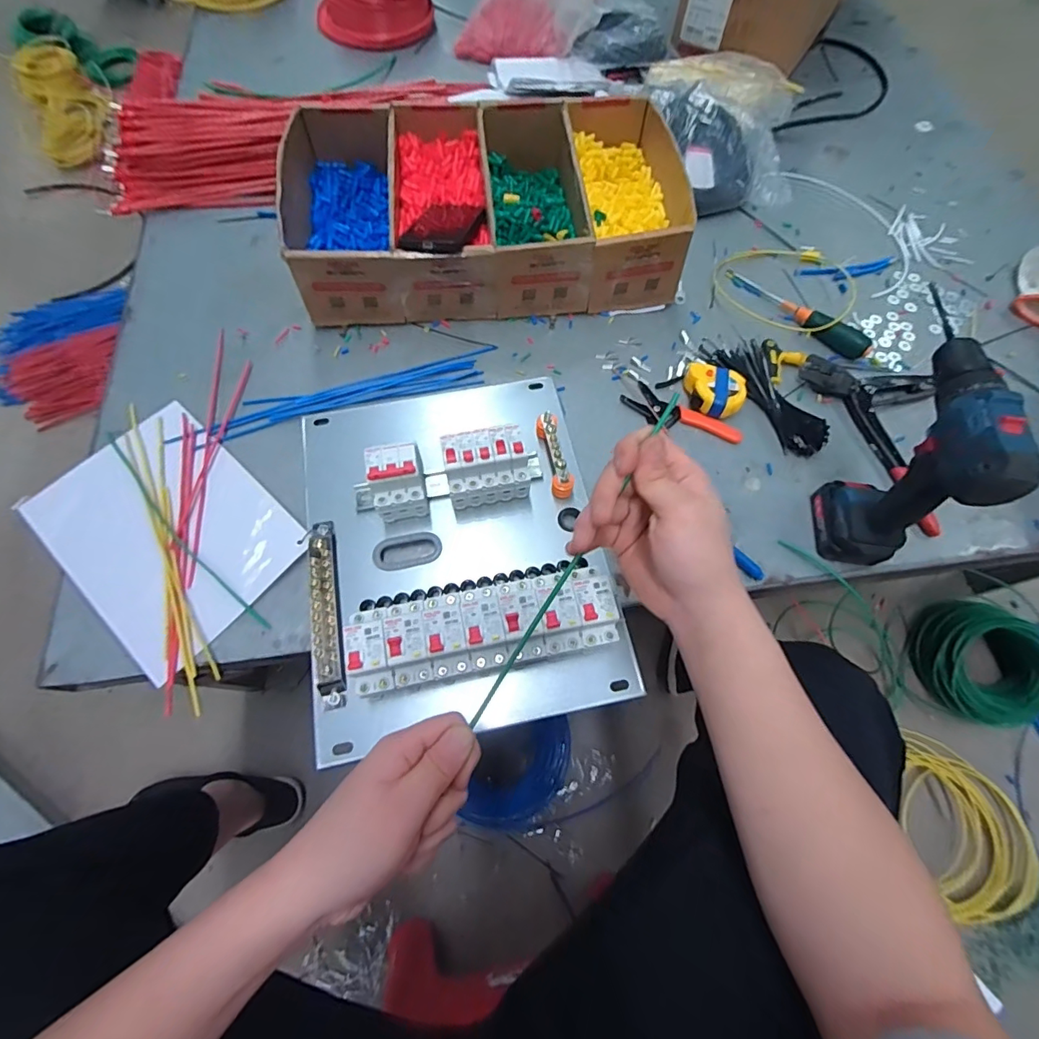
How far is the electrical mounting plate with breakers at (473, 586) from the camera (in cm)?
53.5
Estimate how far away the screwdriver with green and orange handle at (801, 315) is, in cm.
71.1
